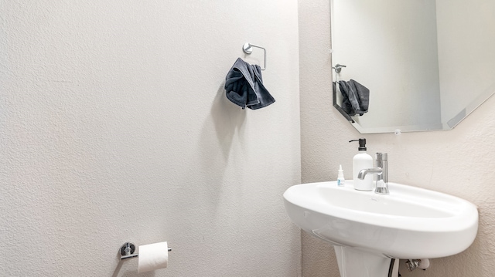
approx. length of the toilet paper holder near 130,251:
17.1 cm.
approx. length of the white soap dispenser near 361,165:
19.5 cm.
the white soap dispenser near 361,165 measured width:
7.3 cm.
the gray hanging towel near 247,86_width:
20.0 cm.
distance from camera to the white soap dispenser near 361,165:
104.2 cm.
